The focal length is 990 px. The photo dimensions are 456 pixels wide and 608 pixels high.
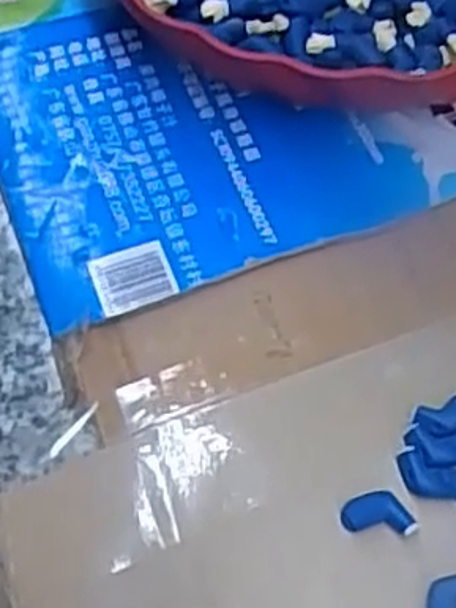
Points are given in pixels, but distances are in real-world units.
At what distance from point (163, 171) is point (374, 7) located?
106 mm

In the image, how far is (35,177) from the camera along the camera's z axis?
37.1cm

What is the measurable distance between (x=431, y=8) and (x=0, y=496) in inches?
9.36

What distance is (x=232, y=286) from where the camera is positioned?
0.347 m

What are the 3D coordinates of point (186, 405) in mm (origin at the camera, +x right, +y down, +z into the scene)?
(-13, 33, 327)

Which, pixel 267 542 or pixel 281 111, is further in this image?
pixel 281 111

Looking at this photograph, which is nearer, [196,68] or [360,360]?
[360,360]

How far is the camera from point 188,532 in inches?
12.01

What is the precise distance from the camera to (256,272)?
1.141 ft

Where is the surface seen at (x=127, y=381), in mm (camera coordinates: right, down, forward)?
(-33, 25, 334)

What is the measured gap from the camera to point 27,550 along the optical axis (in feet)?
1.009

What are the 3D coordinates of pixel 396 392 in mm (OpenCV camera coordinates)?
(55, 29, 321)

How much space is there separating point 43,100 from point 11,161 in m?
0.032

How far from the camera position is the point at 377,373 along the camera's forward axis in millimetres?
327

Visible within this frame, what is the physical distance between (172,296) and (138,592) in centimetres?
9.8

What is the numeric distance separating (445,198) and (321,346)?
7.9 cm

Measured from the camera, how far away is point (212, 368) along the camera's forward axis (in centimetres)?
33.1

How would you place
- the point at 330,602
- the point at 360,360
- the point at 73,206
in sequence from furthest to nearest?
1. the point at 73,206
2. the point at 360,360
3. the point at 330,602

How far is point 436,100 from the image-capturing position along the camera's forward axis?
0.359 metres

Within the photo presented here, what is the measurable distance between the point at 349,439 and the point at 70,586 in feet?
0.306

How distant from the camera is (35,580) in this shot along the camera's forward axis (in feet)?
0.993

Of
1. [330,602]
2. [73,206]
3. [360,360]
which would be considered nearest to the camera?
[330,602]

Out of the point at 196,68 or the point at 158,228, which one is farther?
the point at 196,68
